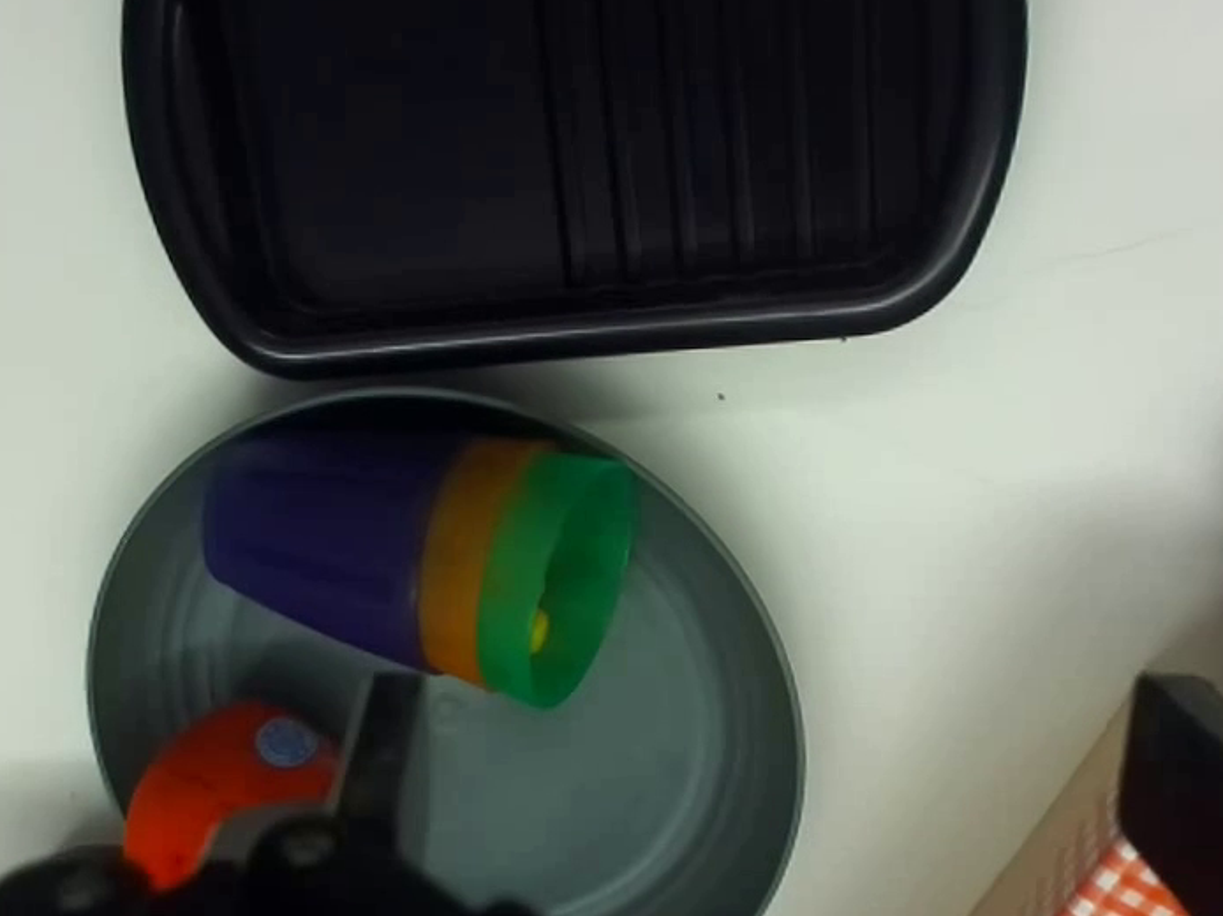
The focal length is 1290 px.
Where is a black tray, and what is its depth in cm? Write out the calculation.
Location: (526, 138)
Endpoints: (134, 146), (1010, 146)
Span in the image = 1010 - 134 = 876 px
Physical span ≈ 25.4 cm
Distance from the camera = focal length * physical span / span in the image = 1290 * 25.4 / 876 = 37.4 cm
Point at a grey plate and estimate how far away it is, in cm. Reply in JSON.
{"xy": [605, 807], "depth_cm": 46.2}
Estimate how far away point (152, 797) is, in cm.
43.3
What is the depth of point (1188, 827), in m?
0.143
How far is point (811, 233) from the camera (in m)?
0.386
